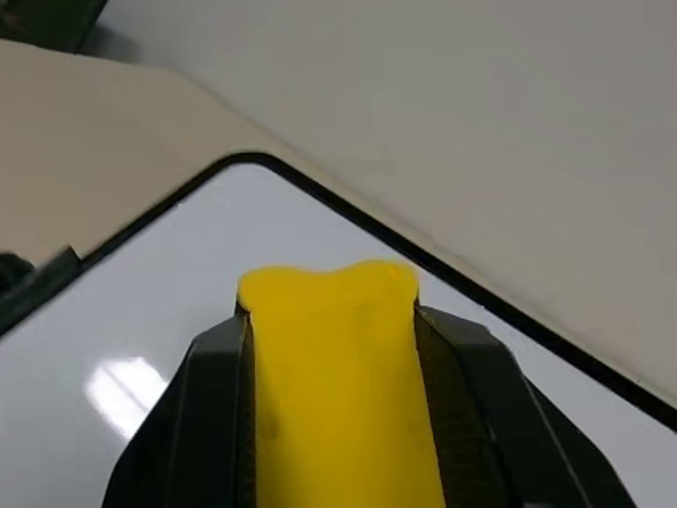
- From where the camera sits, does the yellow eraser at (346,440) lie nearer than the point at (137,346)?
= yes
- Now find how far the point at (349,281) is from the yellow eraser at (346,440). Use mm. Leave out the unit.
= 28
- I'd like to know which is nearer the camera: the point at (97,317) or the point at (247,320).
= point at (247,320)
